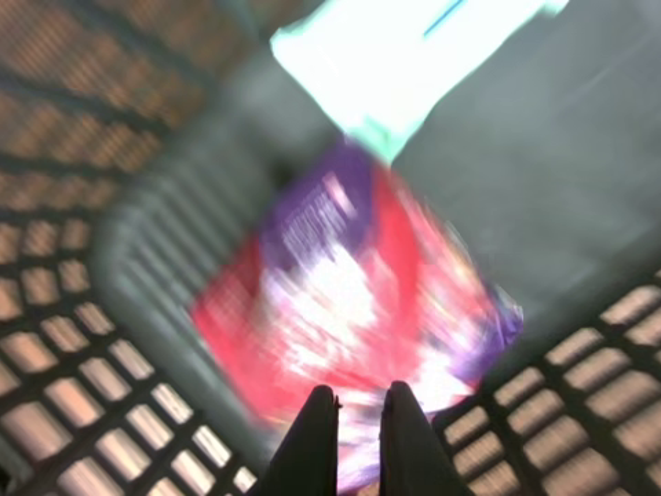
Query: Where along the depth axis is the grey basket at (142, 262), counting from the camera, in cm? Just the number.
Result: 28.3
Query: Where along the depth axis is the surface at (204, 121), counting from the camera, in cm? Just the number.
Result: 25.9
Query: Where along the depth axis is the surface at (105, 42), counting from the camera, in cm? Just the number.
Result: 17.2
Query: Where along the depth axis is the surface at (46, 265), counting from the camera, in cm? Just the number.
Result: 24.7
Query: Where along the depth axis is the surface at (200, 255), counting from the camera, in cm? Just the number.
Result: 27.8
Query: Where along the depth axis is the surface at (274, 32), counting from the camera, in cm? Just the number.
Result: 24.1
